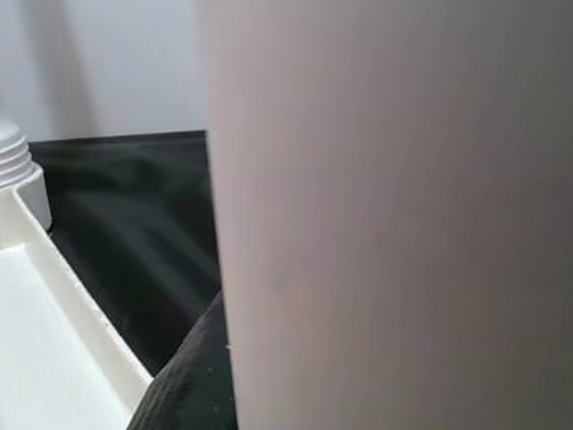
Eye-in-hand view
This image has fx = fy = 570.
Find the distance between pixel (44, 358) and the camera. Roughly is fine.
0.31 metres

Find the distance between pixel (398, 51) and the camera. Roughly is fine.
0.04 metres

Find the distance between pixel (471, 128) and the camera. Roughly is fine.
0.04 metres

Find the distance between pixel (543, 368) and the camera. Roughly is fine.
0.05 metres

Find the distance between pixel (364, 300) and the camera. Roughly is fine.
0.05 metres

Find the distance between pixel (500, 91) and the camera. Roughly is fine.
0.04 metres

